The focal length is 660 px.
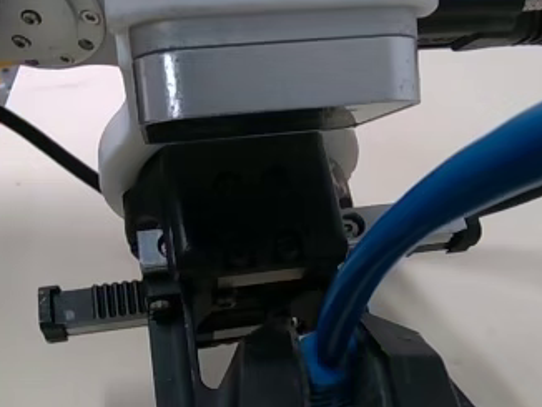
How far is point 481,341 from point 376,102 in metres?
0.122

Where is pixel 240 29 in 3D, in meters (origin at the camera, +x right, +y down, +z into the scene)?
(-0.004, -0.024, 0.093)

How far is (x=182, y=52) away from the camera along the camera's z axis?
0.304ft

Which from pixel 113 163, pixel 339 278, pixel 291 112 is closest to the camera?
pixel 339 278

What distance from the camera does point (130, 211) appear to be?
152 millimetres

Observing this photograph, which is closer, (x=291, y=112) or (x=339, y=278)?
(x=339, y=278)

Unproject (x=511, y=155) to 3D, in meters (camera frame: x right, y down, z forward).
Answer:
(0.020, -0.004, 0.055)

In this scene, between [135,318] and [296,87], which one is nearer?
[296,87]

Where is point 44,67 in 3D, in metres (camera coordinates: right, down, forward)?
(-0.073, -0.044, 0.213)

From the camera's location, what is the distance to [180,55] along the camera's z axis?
0.093m

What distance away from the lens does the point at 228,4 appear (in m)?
0.091

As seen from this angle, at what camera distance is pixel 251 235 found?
0.422 feet

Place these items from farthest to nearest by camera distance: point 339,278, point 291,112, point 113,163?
point 113,163 > point 291,112 > point 339,278

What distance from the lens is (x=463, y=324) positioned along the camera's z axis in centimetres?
20.1

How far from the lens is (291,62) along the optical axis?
9.4cm

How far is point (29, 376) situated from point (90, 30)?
0.109 m

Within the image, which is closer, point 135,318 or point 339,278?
point 339,278

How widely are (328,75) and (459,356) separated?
4.84 inches

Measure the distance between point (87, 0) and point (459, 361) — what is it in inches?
5.84

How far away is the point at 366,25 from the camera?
9.5 cm

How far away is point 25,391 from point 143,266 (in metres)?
0.088

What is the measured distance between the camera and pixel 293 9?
9.2 cm

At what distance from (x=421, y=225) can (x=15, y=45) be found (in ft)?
0.573
